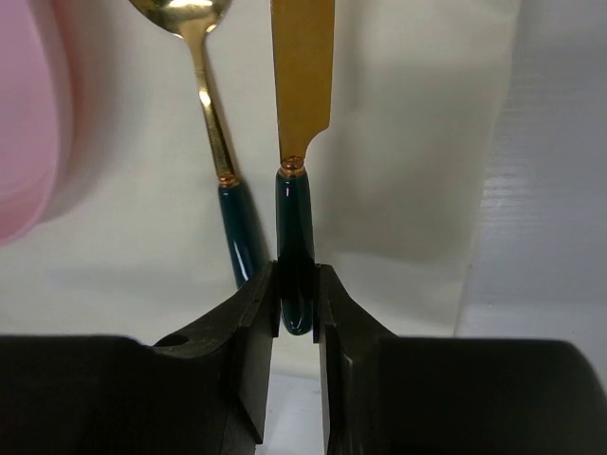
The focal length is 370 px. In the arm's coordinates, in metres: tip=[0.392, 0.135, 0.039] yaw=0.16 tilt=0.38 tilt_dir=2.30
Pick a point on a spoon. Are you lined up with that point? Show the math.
Spoon: at (191, 19)
Where the gripper would land: (297, 272)
Offset right in the picture ≈ -0.039 m
Offset up in the picture ≈ 0.088 m
Picture right, in the arm's axes = (cos(yaw), sin(yaw)) = (cos(0.16), sin(0.16)) = (0.987, 0.159)
Picture up, in the arm's axes = (-sin(yaw), cos(yaw)) = (-0.159, 0.987)
Move = offset right * picture right + offset up * picture up = -0.039 * (0.987, 0.159) + 0.088 * (-0.159, 0.987) = (-0.052, 0.081) m
New position = tip + move = (0.392, 0.135) + (-0.052, 0.081) = (0.340, 0.216) m
Length of the move = sqrt((-0.052)^2 + 0.081^2) = 0.096 m
Lined up (within 0.02 m)? 0.096 >= 0.02, so no
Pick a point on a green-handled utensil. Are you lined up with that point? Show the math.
Green-handled utensil: at (302, 23)
Where the gripper would land: (297, 272)
Offset right in the picture ≈ 0.004 m
Offset up in the picture ≈ 0.088 m
Picture right, in the arm's axes = (cos(yaw), sin(yaw)) = (cos(0.16), sin(0.16)) = (0.987, 0.159)
Picture up, in the arm's axes = (-sin(yaw), cos(yaw)) = (-0.159, 0.987)
Move = offset right * picture right + offset up * picture up = 0.004 * (0.987, 0.159) + 0.088 * (-0.159, 0.987) = (-0.010, 0.087) m
New position = tip + move = (0.392, 0.135) + (-0.010, 0.087) = (0.382, 0.222) m
Length of the move = sqrt((-0.010)^2 + 0.087^2) = 0.088 m
Lined up (within 0.02 m)? 0.088 >= 0.02, so no
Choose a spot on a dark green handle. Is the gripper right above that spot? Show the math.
Dark green handle: at (294, 209)
Where the gripper would land: (297, 272)
Offset right in the picture ≈ 0.001 m
Offset up in the picture ≈ 0.032 m
Picture right, in the arm's axes = (cos(yaw), sin(yaw)) = (cos(0.16), sin(0.16)) = (0.987, 0.159)
Picture up, in the arm's axes = (-sin(yaw), cos(yaw)) = (-0.159, 0.987)
Move = offset right * picture right + offset up * picture up = 0.001 * (0.987, 0.159) + 0.032 * (-0.159, 0.987) = (-0.004, 0.032) m
New position = tip + move = (0.392, 0.135) + (-0.004, 0.032) = (0.388, 0.167) m
Length of the move = sqrt((-0.004)^2 + 0.032^2) = 0.032 m
Lined up (within 0.02 m)? 0.032 >= 0.02, so no
